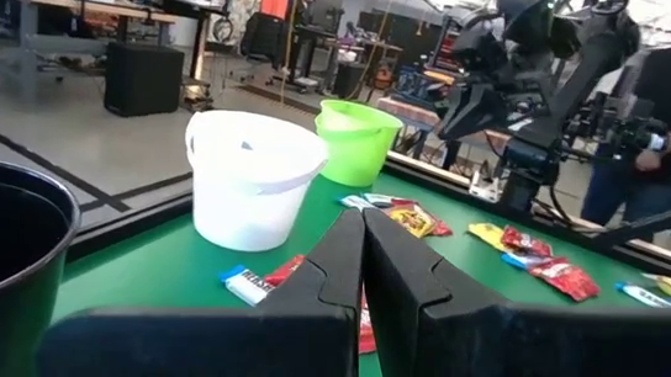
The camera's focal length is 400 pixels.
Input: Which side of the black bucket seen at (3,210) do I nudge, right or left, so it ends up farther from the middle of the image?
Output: Right
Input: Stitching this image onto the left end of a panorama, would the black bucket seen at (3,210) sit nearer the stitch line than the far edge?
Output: No
